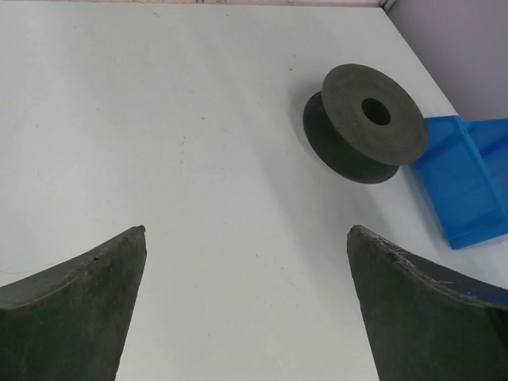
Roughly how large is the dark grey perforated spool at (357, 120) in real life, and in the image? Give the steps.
Physical span ≈ 17.5 cm
Edges: (320, 93), (412, 161)
Span in pixels = √((412 - 320)² + (161 - 93)²) = 114 px
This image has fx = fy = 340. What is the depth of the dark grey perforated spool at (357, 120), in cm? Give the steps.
Depth = focal length · physical span / span in pixels = 340 · 17.5 / 114 = 52.2 cm
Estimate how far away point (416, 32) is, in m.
0.849
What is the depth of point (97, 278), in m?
0.100
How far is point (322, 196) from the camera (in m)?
0.520
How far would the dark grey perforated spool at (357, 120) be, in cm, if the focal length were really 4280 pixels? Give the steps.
Depth = focal length · physical span / span in pixels = 4280 · 17.5 / 114 = 657.0 cm
